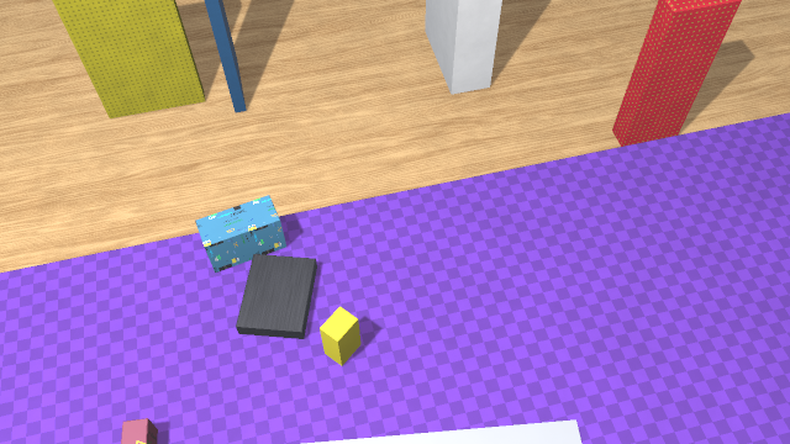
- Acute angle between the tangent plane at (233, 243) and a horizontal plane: 89 degrees
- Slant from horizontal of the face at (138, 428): 0 degrees
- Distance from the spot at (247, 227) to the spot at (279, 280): 7 cm
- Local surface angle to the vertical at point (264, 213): 90 degrees
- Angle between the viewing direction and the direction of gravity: 35 degrees
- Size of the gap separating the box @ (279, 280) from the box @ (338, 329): 3 cm
